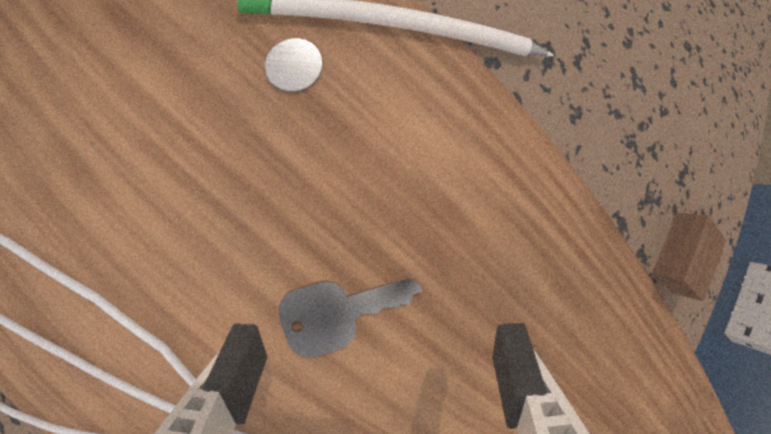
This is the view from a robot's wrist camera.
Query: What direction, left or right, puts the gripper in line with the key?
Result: Left
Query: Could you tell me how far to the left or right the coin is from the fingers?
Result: Left 2.8cm
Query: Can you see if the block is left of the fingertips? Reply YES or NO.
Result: NO
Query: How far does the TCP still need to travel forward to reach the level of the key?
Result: 2.8cm
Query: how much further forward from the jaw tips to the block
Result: 6.0cm
